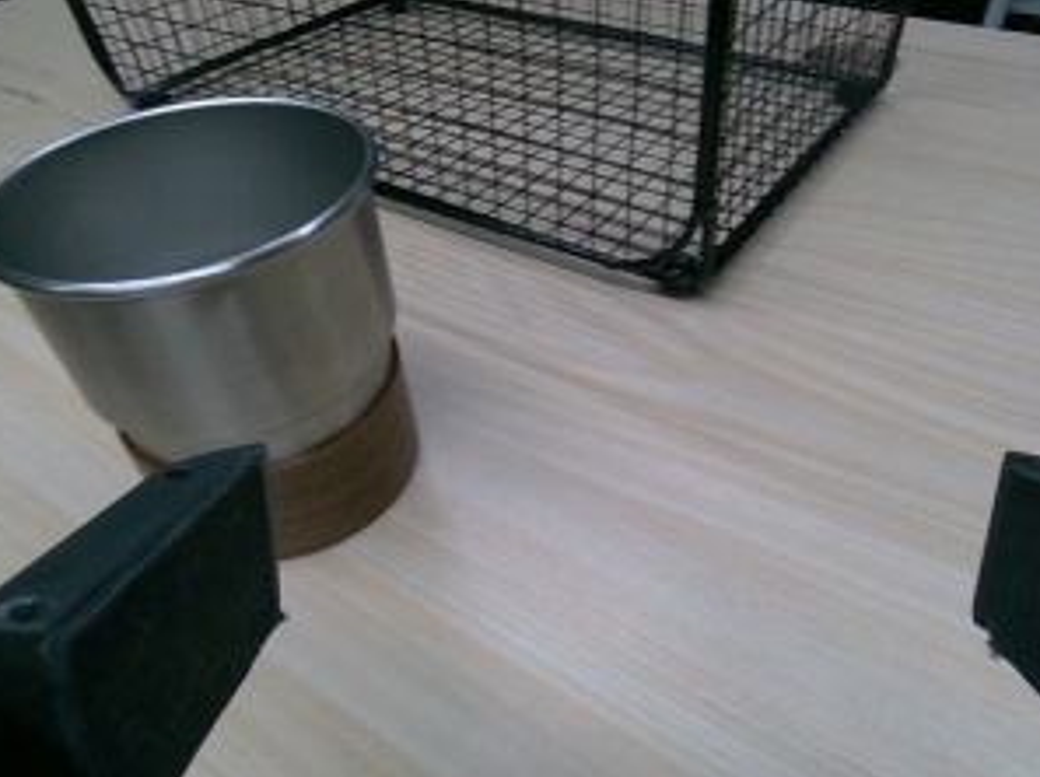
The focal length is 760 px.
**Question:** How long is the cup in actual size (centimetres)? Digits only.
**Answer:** 10.9

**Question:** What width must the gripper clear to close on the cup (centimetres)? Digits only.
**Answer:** 6.9

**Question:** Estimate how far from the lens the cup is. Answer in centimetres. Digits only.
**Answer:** 13.0

